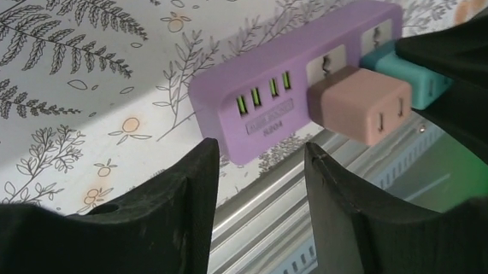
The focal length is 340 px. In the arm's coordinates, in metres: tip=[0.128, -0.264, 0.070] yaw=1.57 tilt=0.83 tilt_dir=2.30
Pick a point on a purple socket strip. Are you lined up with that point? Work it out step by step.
Purple socket strip: pixel (249, 100)
Going straight down, the gripper lands at: (225, 126)
Error right in the image ≈ 0.015 m
Error up in the image ≈ 0.011 m
Image right, in the arm's axes = (cos(yaw), sin(yaw)) = (cos(1.57), sin(1.57)) = (0.001, 1.000)
Image up, in the arm's axes = (-sin(yaw), cos(yaw)) = (-1.000, 0.001)
Move = error right × image right + error up × image up = 0.015 × (0.001, 1.000) + 0.011 × (-1.000, 0.001) = (-0.011, 0.015) m
New position = tip + move = (0.128, -0.264) + (-0.011, 0.015) = (0.117, -0.249) m
Length of the move = √((-0.011)² + 0.015²) = 0.019 m
Lined up (within 0.02 m)? 0.019 < 0.02, so yes
